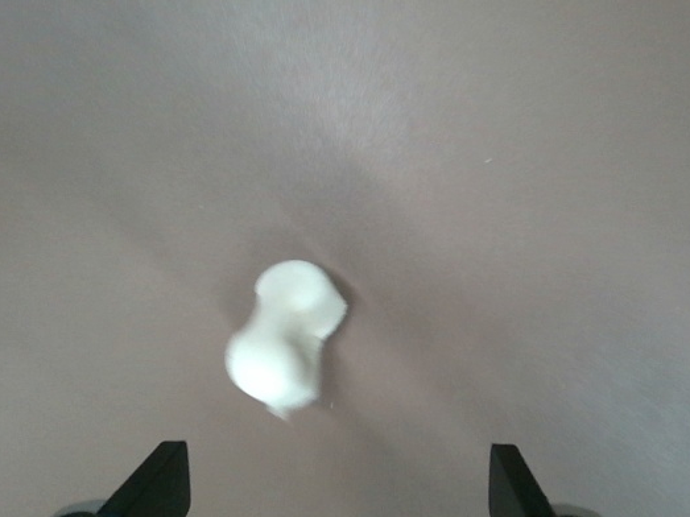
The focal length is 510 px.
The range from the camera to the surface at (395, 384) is 25.3 centimetres.
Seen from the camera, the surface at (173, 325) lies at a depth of 27.0 centimetres.
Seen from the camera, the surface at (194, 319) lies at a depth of 26.8 centimetres.
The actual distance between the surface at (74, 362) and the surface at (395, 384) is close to 17.5 centimetres.
